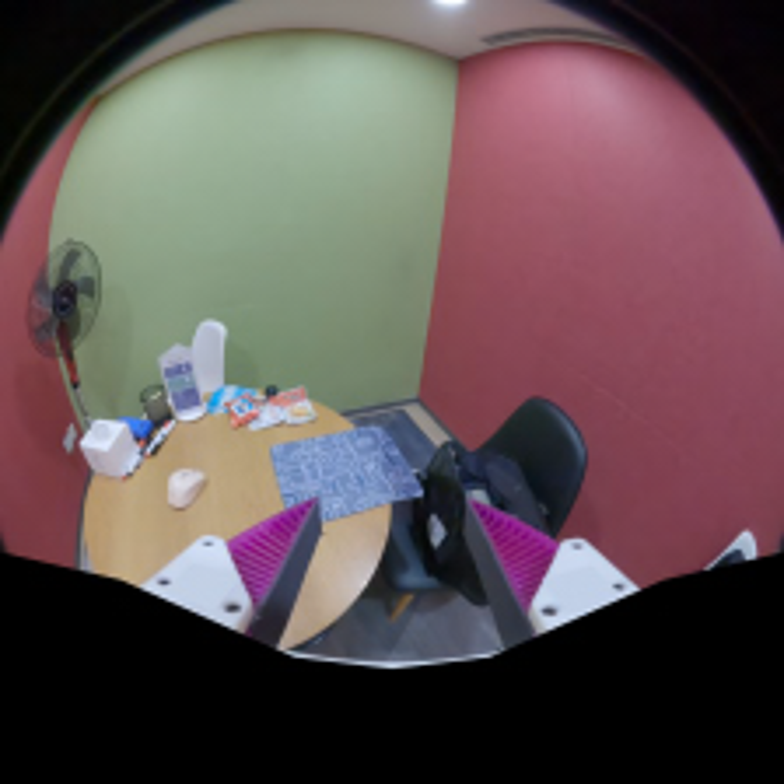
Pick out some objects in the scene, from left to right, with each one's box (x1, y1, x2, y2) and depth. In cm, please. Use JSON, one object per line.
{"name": "white computer mouse", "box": [168, 469, 206, 508], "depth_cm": 50.5}
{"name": "snack packet", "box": [206, 385, 259, 413], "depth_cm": 81.9}
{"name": "snack packet", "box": [224, 392, 259, 427], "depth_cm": 76.8}
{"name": "snack packet", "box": [248, 406, 287, 430], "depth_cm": 79.7}
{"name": "blue patterned placemat", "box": [270, 427, 424, 522], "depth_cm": 66.4}
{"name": "snack packet", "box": [270, 385, 308, 410], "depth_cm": 86.8}
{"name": "snack packet", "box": [287, 399, 315, 424], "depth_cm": 83.6}
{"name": "black chair", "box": [378, 399, 588, 620], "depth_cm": 79.9}
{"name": "black backpack", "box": [413, 441, 546, 606], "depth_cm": 70.5}

